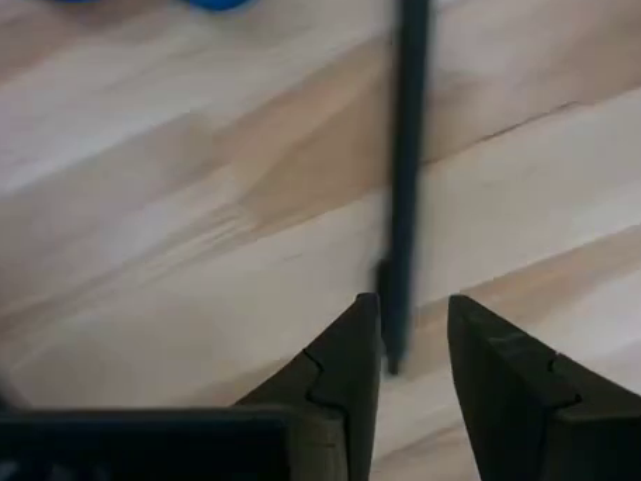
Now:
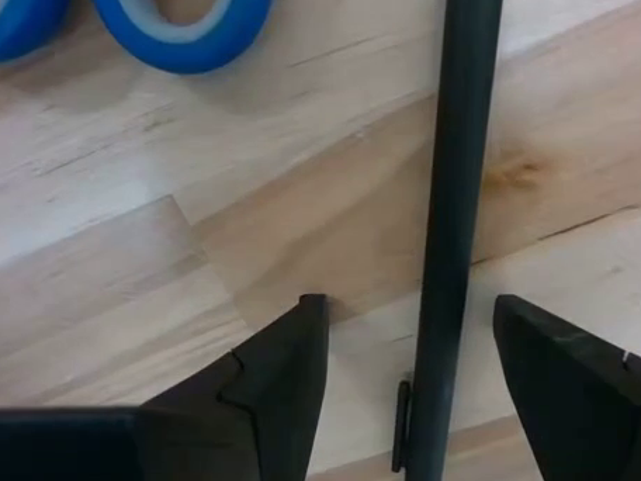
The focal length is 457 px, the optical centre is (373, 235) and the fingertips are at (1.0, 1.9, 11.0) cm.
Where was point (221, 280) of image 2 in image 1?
[234, 179]
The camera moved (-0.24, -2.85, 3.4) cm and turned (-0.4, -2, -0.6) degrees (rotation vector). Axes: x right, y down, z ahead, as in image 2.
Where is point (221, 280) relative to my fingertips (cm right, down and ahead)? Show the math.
Match in image 1: (234, 179)
Lens distortion: small
Corrected for the turn = (234, 179) rotated by (0.4, 2, 0.6) degrees = (252, 175)
Shift in y = 175 - 280 = -105 px
Pixels from centre = 175 - 235 = -60 px
Depth = (focal length · move down - pixels from centre · move ahead) / shift = (457 · (-2.85) - (-60) · 3.4) / (-105) = (-1302.45 - (-204)) / (-105) = -1098.45 / (-105) = 10.5 cm
Right of the camera = (x - centre x) · depth / focal length = (221 - 373) · 10.5 / 457 = -3.5 cm
Down from the camera = (y - centre y) · depth / focal length = (280 - 235) · 10.5 / 457 = 1.0 cm
From the fingertips = (right, down, depth) - fingertips = (-3.5, 1.0, 10.5) - (1.0, 1.9, 11.0) = (-4.5, -0.9, -0.5) cm
If I closed now, would that point be between the fingertips? maybe
